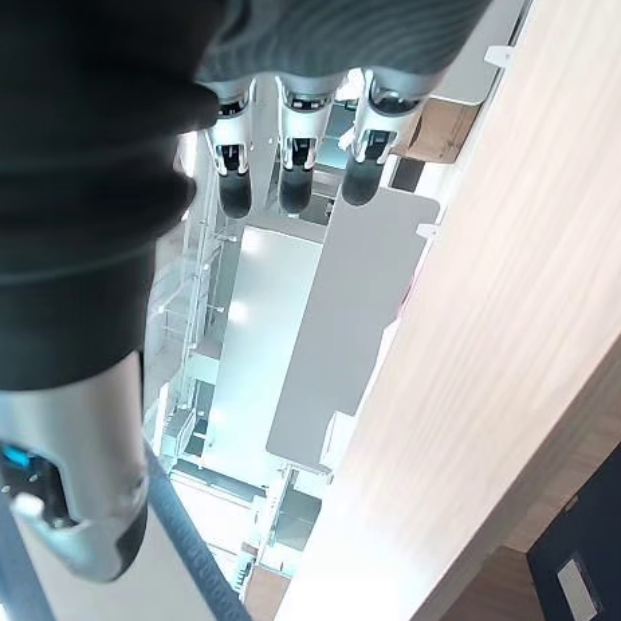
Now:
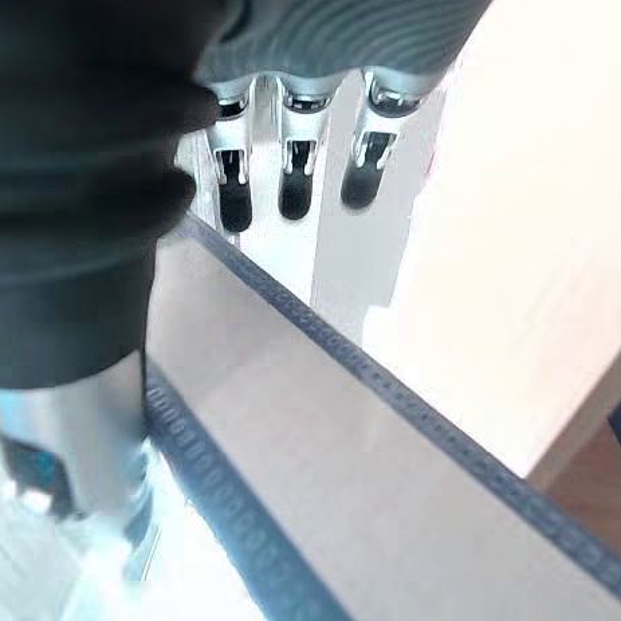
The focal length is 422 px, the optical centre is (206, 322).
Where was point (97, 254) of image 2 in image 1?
on the gripper
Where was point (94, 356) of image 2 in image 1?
on the gripper
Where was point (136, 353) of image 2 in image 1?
on the gripper
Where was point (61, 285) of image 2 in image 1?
on the gripper
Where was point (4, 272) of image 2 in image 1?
on the gripper
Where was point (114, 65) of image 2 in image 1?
on the gripper
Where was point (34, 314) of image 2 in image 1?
on the gripper
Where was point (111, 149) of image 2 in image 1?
on the gripper
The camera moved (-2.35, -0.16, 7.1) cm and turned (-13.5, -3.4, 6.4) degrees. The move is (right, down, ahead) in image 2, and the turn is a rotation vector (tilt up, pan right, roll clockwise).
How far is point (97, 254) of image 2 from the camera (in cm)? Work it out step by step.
In image 1: it moves with the camera, so can't triangulate
Depth by eye ≈ 5.5 cm
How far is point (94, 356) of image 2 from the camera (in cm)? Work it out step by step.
In image 1: it moves with the camera, so can't triangulate
Depth by eye ≈ 6.7 cm
